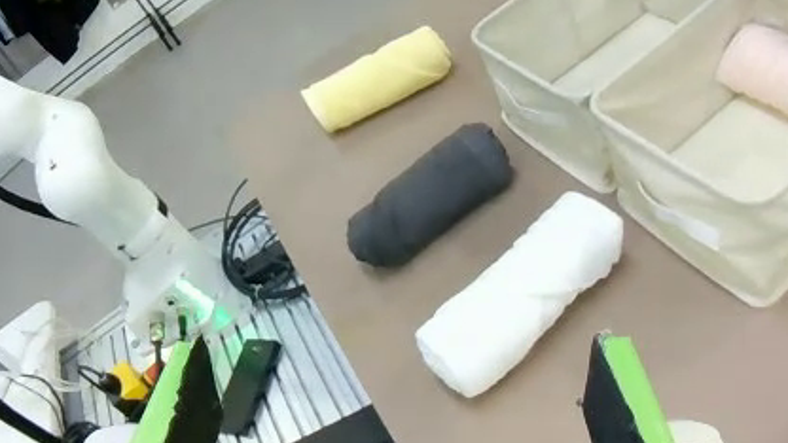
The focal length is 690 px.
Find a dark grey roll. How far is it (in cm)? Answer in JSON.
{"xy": [465, 171], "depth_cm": 76.4}
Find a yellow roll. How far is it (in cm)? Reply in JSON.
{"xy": [410, 65], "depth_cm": 96.9}
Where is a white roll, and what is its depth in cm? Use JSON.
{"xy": [472, 341], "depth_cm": 59.0}
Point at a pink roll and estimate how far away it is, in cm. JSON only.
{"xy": [768, 65], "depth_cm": 65.8}
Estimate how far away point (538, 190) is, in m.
0.777
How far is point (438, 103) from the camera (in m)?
0.977
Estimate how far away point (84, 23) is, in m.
3.864
